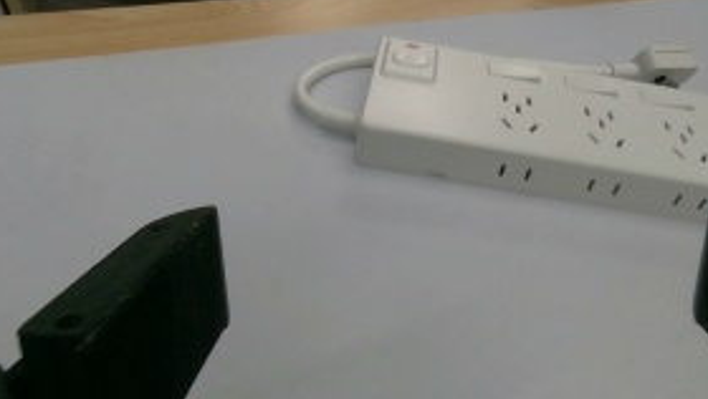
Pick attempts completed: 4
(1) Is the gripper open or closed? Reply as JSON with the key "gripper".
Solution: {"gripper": "open"}
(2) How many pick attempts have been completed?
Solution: 4 pick attempts have been completed.
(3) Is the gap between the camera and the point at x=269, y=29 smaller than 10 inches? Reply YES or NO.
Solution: NO
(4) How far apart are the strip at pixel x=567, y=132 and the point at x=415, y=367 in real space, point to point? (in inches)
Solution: That's roughly 5.6 inches.
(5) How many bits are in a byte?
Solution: Eight bits
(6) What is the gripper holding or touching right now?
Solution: The gripper doesn't appear to be holding or touching anything.
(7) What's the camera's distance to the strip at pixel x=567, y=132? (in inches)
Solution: Approximately 10.3 inches.
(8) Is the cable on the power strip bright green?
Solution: No, the power strip's cable is white.
